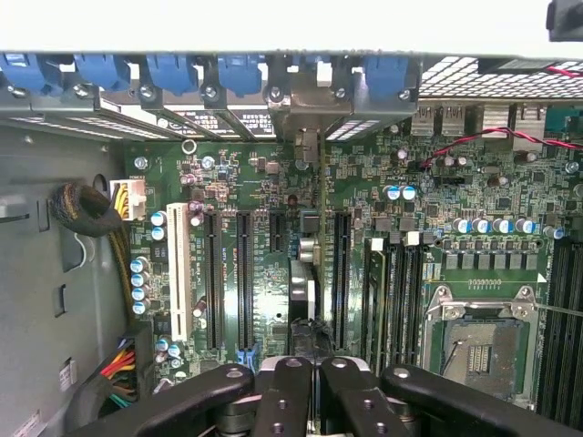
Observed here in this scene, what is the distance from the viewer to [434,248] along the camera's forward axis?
23.0 cm

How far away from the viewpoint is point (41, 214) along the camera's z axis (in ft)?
0.522

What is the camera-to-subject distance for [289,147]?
0.727 ft

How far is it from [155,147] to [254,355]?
0.148 meters

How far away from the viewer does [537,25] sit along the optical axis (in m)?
0.071

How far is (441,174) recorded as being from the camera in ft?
0.732

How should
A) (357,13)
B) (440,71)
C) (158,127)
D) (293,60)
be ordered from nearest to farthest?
(357,13)
(293,60)
(440,71)
(158,127)

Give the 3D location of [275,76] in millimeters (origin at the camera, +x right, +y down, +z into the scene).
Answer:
(-5, -46, 111)

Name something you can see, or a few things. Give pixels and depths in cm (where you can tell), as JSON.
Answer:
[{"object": "motherboard", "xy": [274, 181], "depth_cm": 22.4}, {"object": "gpu", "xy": [305, 286]}]

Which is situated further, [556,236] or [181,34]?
[556,236]

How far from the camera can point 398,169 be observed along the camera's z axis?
0.734 feet

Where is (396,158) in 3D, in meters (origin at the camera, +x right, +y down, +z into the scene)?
(0.065, -0.039, 0.221)

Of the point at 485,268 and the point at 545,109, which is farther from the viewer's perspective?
the point at 485,268

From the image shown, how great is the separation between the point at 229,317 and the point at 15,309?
11.8 centimetres

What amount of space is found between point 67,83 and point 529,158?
0.777ft

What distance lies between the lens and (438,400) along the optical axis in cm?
9.0

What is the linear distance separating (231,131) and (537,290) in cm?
22.1

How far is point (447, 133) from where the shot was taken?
0.206 metres
